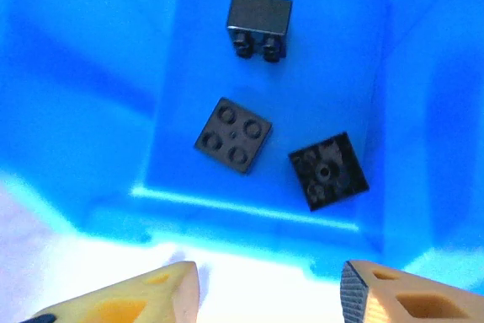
[request] A hand reaching in from which edge of the photo is more likely to knock the small black square brick at (326, 165), left or right?
[reply] right
[request] If this photo were mirrored left to right, would the small black square brick at (326, 165) end up on the left half?
[reply] yes
